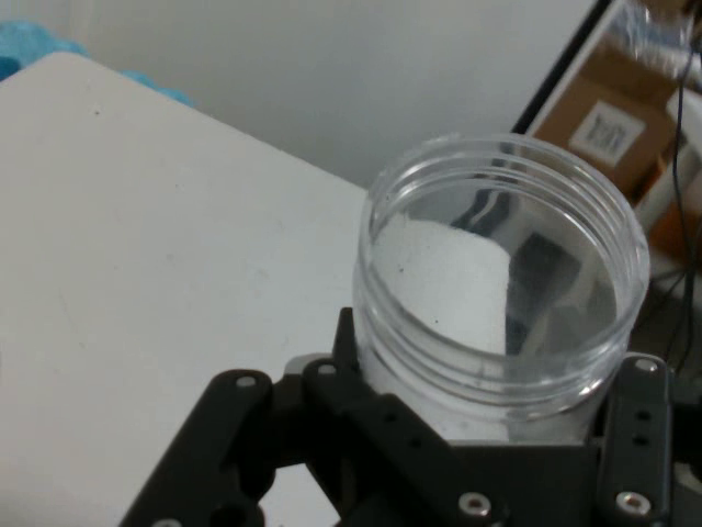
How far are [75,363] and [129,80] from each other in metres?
0.398

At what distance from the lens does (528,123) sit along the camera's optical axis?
0.866m

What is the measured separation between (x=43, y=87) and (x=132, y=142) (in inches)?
4.34

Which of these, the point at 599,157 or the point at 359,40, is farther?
the point at 599,157

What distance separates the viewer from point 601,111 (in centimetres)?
115.2

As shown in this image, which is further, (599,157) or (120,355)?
(599,157)

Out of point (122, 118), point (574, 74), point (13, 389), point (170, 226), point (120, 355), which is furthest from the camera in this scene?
point (574, 74)

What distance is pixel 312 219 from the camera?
2.306 feet

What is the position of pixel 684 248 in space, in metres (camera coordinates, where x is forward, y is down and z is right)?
(1.131, -0.023, 0.563)

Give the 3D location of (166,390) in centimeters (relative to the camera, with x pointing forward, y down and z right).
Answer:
(49.0, 9.4, -13.6)

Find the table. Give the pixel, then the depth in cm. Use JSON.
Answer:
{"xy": [142, 275], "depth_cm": 56.0}

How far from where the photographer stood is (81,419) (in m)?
0.451

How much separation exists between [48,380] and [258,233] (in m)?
0.249

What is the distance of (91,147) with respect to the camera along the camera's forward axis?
2.140 feet

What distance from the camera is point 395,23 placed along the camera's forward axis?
0.992 meters

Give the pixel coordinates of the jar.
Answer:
(505,286)

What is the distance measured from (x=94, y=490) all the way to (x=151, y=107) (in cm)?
45.1

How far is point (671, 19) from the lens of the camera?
1.193 m

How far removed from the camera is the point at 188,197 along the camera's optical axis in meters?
0.653
